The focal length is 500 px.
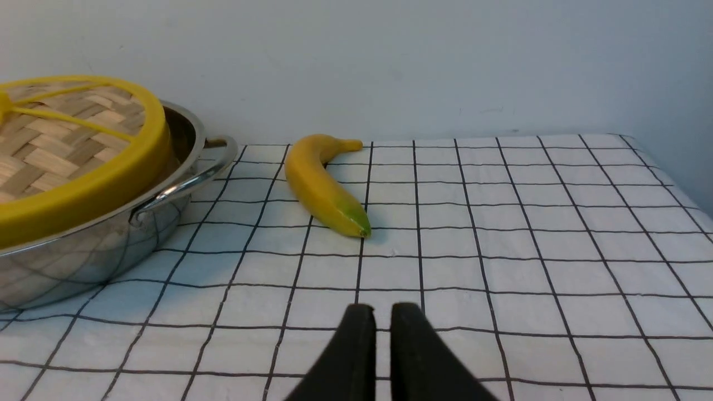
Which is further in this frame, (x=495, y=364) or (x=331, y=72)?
(x=331, y=72)

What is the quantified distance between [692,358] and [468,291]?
14.2 centimetres

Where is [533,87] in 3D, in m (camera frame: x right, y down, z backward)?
(0.180, -0.133, -0.549)

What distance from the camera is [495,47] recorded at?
525 millimetres

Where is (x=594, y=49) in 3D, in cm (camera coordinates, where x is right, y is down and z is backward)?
(23.5, -16.6, -52.5)

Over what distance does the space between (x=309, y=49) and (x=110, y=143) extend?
0.229 m

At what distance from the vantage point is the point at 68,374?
0.316m

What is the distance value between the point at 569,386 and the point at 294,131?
1.309 ft

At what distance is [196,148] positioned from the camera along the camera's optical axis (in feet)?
1.348

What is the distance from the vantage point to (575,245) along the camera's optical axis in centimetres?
41.0

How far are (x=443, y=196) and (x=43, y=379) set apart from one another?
34.1cm

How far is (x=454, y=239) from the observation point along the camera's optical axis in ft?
1.380

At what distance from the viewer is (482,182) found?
499 mm

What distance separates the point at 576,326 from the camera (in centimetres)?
33.6

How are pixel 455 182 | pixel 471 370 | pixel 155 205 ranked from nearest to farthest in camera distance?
pixel 471 370 → pixel 155 205 → pixel 455 182

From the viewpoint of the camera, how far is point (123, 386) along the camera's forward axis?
1.006 ft

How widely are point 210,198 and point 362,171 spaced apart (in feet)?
0.507

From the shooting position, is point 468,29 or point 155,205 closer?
point 155,205

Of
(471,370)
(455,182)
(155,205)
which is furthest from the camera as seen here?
(455,182)

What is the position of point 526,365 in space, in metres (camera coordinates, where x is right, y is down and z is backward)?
(0.097, 0.096, -0.311)

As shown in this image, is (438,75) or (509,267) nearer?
(509,267)

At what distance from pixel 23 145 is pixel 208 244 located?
0.492ft

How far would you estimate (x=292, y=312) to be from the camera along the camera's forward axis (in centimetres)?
35.5
